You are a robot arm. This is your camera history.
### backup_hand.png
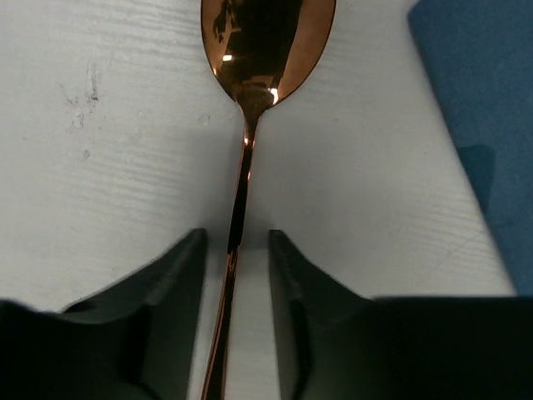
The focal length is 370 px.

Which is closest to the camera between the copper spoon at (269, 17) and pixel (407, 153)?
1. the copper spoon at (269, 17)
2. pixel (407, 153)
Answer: 1
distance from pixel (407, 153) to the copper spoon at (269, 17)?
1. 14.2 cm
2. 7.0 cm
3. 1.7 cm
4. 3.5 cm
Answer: 2
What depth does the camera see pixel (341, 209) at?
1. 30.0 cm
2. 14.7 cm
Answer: 2
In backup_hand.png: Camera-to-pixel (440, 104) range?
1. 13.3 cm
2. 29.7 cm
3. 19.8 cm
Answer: 1
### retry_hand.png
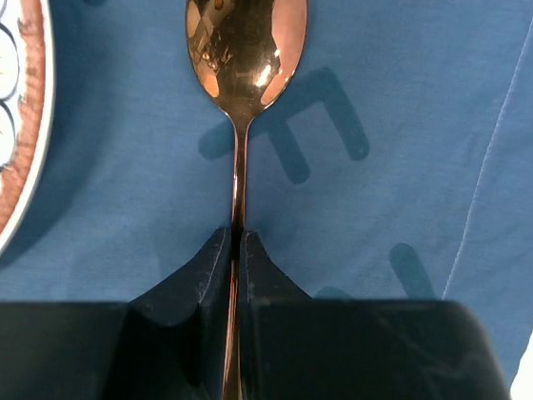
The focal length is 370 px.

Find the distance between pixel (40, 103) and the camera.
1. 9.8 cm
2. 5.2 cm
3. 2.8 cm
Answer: 1
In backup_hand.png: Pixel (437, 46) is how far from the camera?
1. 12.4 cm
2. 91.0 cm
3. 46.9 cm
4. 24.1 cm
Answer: 1
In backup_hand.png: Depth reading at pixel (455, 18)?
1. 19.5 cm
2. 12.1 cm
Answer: 2
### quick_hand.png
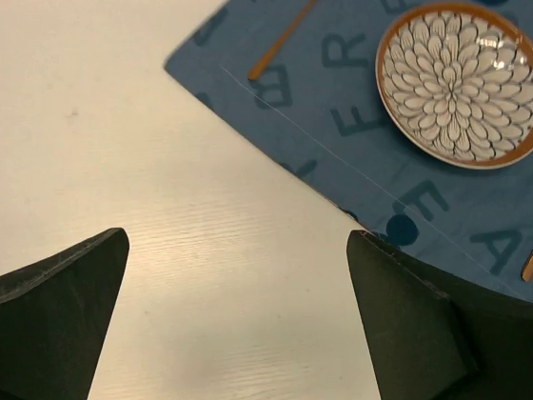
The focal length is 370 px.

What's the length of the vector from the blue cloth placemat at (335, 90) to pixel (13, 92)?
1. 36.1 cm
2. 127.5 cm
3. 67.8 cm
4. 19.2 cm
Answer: 1
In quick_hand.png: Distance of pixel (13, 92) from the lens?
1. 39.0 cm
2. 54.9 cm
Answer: 1
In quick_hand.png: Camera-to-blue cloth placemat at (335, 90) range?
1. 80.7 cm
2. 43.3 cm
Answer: 2
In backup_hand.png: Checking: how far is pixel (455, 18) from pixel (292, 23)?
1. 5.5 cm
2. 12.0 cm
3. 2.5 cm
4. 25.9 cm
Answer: 1
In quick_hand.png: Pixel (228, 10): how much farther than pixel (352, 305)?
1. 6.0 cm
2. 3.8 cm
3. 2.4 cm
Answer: 1
